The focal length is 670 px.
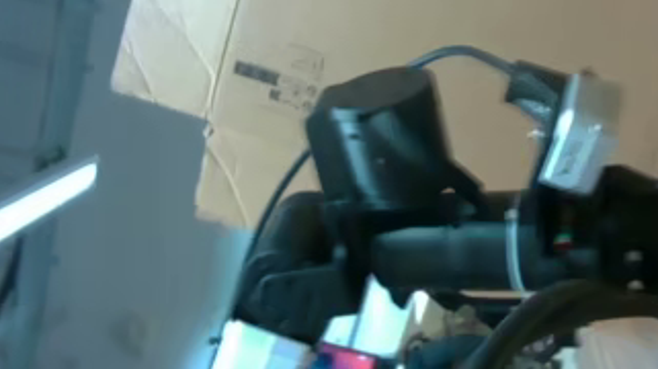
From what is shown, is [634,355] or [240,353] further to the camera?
[634,355]

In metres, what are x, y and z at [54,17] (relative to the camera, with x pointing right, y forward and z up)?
(-1.499, 4.082, 0.931)

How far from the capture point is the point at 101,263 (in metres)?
4.40

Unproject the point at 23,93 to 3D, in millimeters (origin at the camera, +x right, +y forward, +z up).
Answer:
(-1694, 4156, 512)

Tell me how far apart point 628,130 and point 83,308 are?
13.457 ft

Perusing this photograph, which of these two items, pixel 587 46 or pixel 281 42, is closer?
pixel 587 46

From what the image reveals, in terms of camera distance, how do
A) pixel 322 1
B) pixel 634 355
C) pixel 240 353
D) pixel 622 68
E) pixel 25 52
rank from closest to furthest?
pixel 240 353, pixel 634 355, pixel 622 68, pixel 322 1, pixel 25 52

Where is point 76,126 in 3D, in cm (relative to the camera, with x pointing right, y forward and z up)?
(-145.5, 427.8, 34.0)

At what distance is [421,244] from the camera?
0.36 m

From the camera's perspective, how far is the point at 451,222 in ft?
1.19

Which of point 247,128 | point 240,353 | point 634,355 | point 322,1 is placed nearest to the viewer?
point 240,353

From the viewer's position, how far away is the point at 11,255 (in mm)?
4372

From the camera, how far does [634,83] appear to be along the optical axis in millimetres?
954

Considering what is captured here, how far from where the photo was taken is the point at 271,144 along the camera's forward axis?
1113 mm

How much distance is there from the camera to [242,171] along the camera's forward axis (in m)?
1.13

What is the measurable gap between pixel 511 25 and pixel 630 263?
2.377 feet

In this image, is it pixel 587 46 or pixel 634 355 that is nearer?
pixel 634 355

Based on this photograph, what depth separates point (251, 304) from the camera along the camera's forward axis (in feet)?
1.29

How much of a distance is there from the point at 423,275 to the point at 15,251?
14.677 ft

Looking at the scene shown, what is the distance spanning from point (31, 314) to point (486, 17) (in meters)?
4.22

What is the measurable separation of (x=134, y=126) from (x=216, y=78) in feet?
10.75

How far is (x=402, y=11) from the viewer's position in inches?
40.09

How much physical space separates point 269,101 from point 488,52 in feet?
1.17
